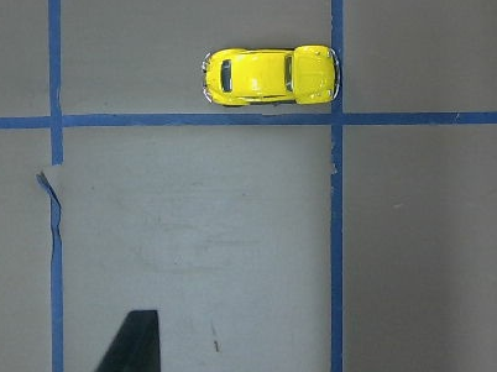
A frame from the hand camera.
**Question:** how far do the fingers have to go forward to get to the yellow beetle car at (239,76)
Answer in centimetres.
**Answer:** 29.7

**Question:** Please say whether the yellow beetle car at (239,76) lies to the right of the robot's hand. Return a boolean.
**Answer:** False

